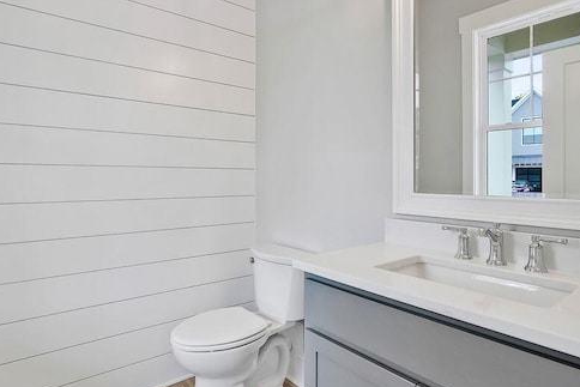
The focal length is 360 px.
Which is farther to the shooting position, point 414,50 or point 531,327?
point 414,50

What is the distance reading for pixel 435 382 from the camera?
0.88 m

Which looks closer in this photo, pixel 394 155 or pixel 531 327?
pixel 531 327

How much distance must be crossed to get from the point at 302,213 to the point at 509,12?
118 centimetres

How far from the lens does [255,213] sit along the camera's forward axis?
88.8 inches

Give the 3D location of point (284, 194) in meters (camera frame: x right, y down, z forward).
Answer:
(-0.04, 0.00, 2.03)

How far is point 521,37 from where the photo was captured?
119 cm

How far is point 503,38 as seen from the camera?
1.23m

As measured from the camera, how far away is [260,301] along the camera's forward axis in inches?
74.7

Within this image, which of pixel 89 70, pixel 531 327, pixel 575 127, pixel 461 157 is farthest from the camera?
pixel 89 70

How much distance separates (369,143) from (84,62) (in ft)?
4.44

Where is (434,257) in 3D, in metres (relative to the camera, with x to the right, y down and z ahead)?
(0.48, 0.21, 1.28)

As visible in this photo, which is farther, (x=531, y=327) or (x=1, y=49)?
(x=1, y=49)

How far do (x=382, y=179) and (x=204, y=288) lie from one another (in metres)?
1.17

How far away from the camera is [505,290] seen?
1.09 meters

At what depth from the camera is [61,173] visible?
157 cm

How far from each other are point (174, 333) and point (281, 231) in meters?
0.77

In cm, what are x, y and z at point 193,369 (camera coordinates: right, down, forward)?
(-40, 73, 152)

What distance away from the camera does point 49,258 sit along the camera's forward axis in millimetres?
1560

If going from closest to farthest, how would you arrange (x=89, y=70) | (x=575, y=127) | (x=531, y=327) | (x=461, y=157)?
(x=531, y=327) < (x=575, y=127) < (x=461, y=157) < (x=89, y=70)

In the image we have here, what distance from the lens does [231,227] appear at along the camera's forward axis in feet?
7.07

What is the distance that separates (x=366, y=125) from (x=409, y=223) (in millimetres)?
462

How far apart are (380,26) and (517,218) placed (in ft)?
2.98
